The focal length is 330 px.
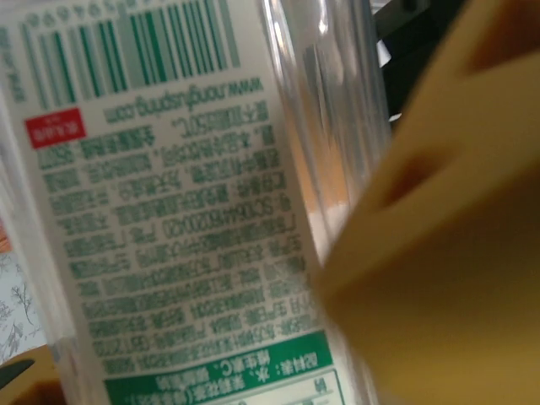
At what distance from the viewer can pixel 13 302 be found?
1.191 feet

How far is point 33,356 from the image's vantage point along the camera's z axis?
6.5 cm

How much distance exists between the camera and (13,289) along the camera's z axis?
360 mm

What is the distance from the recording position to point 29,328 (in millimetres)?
390

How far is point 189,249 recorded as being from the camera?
56 millimetres

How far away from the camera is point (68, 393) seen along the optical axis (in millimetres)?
59
